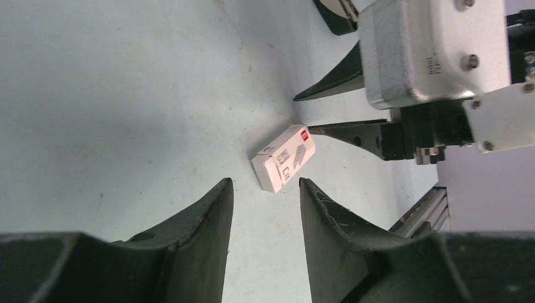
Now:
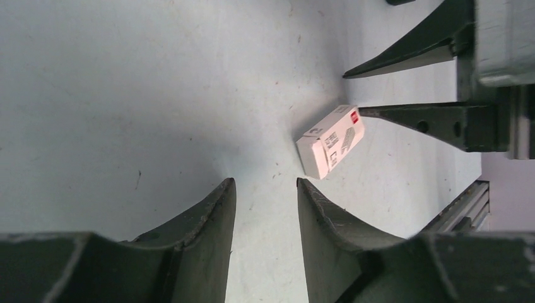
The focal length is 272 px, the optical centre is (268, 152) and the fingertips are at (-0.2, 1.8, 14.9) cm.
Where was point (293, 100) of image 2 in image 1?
[247, 122]
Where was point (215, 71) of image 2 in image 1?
[171, 101]
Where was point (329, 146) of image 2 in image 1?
[280, 162]
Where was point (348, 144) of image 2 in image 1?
[300, 159]
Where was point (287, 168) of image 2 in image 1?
[244, 184]
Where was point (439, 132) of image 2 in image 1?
[368, 145]
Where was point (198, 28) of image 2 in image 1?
[154, 64]
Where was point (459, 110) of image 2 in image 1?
[376, 127]
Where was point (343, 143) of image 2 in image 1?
[295, 159]
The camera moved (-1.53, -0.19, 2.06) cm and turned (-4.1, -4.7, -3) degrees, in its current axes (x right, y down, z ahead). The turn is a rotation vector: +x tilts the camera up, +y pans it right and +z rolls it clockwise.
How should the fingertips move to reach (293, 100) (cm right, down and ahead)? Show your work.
In image 1: (247, 122)
Lens distortion: small
With the camera's turn undone = (247, 122) rotated by (4.1, 4.7, 3) degrees = (271, 102)
Shift in x = 271 - 293 = -22 px
Pixels from centre = 271 - 268 = 3 px
Depth = (focal length * move right - pixels from centre * move ahead) / shift = (272 * (-1.53) - 3 * 2.06) / (-22) = (-416.16 - 6.18) / (-22) = -422.34 / (-22) = 19.2 cm
Right of the camera = (x - centre x) * depth / focal length = (293 - 268) * 19.2 / 272 = 1.8 cm
Down from the camera = (y - centre y) * depth / focal length = (100 - 152) * 19.2 / 272 = -3.7 cm
From the fingertips = (right, down, depth) - fingertips = (1.8, -3.7, 19.2) - (-0.2, 1.8, 14.9) = (2.0, -5.5, 4.3) cm
Is that point where the fingertips would close? no
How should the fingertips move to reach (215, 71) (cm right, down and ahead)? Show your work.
In image 1: (171, 101)
Lens distortion: small
With the camera's turn undone = (171, 101) rotated by (4.1, 4.7, 3) degrees = (197, 78)
Shift in x = 197 - 215 = -18 px
Pixels from centre = 197 - 268 = -71 px
Depth = (focal length * move right - pixels from centre * move ahead) / shift = (272 * (-1.53) - (-71) * 2.06) / (-18) = (-416.16 - (-146.26)) / (-18) = -269.9 / (-18) = 15.0 cm
Right of the camera = (x - centre x) * depth / focal length = (215 - 268) * 15.0 / 272 = -2.9 cm
Down from the camera = (y - centre y) * depth / focal length = (71 - 152) * 15.0 / 272 = -4.5 cm
From the fingertips = (right, down, depth) - fingertips = (-2.9, -4.5, 15.0) - (-0.2, 1.8, 14.9) = (-2.7, -6.3, 0.1) cm
Is that point where the fingertips would close? no
